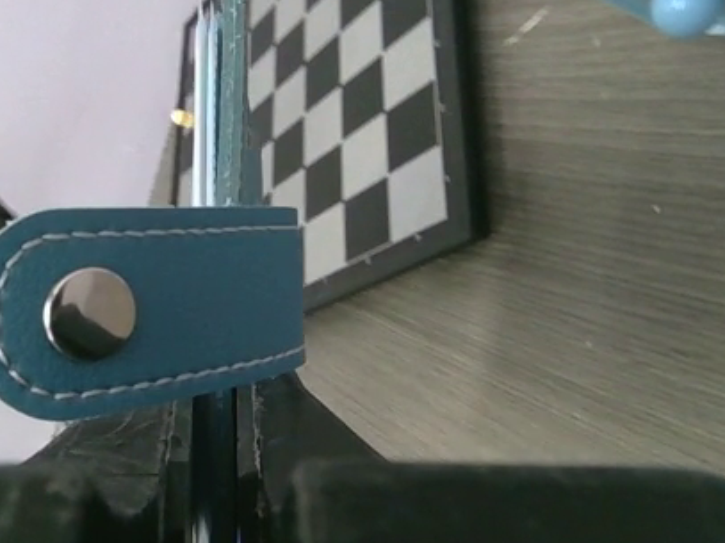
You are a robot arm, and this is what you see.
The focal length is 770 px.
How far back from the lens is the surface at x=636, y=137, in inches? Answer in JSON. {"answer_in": 11.7}
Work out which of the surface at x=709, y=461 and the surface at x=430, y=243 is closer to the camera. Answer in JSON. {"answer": "surface at x=709, y=461"}
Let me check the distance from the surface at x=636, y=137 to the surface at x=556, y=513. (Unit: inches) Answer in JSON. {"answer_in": 11.2}
